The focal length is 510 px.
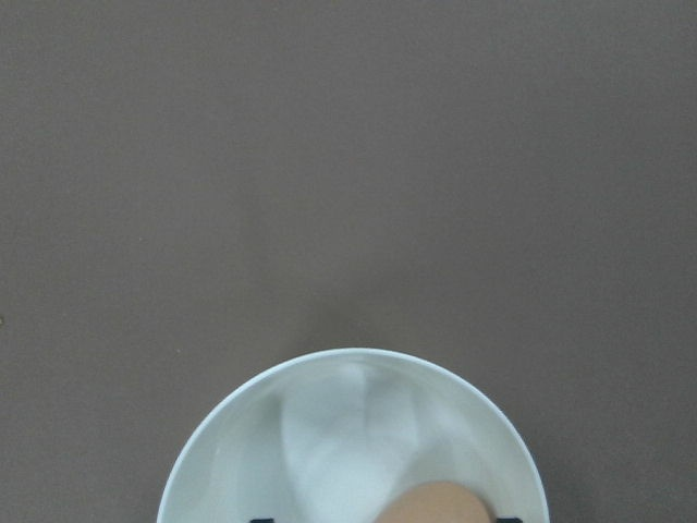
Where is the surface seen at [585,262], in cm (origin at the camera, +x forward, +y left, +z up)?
(20.7, -9.7, 0.1)

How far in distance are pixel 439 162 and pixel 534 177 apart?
0.040 meters

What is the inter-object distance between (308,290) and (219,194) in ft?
0.169

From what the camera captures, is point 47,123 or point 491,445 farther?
point 47,123

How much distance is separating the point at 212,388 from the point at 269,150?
0.096m

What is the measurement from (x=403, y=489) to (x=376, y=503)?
0.012m

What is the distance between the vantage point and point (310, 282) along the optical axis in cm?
20.0

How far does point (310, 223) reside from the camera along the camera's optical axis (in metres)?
0.201

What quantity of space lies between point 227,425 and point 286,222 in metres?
0.078

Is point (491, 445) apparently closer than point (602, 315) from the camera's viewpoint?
Yes

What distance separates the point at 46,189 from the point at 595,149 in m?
0.220

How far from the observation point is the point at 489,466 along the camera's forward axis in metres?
0.180

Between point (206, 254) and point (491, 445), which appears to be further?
point (206, 254)

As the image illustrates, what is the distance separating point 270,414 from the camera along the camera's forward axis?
192 millimetres

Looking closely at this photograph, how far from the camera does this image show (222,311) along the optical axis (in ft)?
0.648

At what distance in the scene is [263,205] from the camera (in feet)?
0.656

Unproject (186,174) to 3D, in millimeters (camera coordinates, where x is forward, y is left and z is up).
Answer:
(198, 64, 35)

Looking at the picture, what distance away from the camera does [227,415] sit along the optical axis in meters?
0.163

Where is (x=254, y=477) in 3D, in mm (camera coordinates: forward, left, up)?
(190, 35, -80)

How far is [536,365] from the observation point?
20.5cm

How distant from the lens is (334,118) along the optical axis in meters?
0.203
